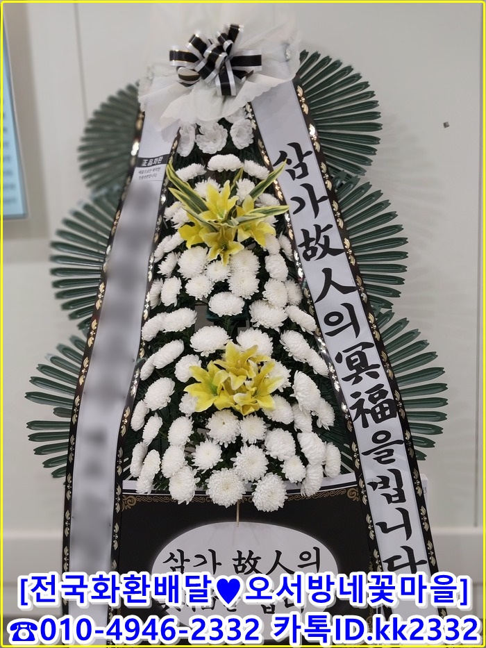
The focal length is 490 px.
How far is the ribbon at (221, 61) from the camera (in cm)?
118.0
